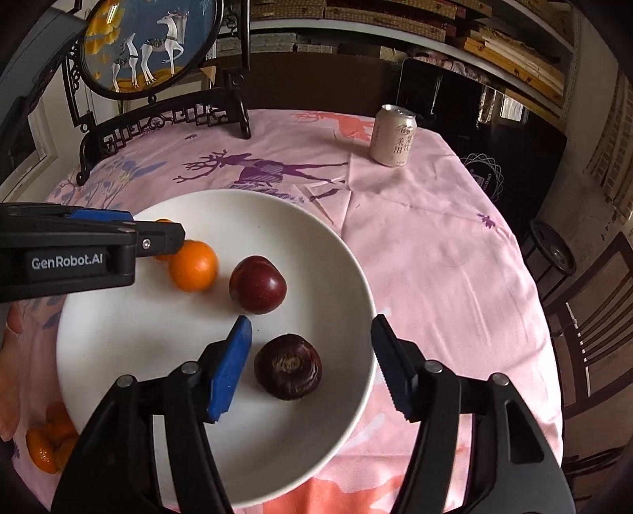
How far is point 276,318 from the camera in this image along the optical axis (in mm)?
170

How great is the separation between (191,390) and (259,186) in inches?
9.65

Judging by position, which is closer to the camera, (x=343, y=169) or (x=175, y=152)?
(x=343, y=169)

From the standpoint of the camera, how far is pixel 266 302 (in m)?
0.15

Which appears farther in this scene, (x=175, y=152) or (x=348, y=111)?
(x=348, y=111)

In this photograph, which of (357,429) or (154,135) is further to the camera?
(154,135)

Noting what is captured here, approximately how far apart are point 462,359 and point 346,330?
0.10m

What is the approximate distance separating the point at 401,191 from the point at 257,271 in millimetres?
210

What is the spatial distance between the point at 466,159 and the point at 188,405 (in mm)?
1197

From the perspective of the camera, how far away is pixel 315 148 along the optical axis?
360mm

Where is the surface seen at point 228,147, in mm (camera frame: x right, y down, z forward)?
(-141, -183, 357)

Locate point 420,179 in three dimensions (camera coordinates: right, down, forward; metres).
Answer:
(0.157, -0.115, 0.320)

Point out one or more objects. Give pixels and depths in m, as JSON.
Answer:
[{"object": "drink can", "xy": [393, 134], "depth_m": 0.306}, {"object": "dark carved stand", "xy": [159, 115], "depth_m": 0.350}, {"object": "white plate", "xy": [159, 339], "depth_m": 0.148}, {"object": "dark red plum", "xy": [257, 290], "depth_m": 0.148}, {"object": "oranges", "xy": [194, 265], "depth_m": 0.158}, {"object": "dark purple round fruit", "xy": [288, 366], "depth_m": 0.130}]

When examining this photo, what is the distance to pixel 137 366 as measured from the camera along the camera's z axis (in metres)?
0.13

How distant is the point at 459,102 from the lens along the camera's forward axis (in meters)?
1.68

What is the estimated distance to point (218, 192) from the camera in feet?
0.71

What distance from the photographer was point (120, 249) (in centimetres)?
6.3

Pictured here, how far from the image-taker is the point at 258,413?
0.413 feet
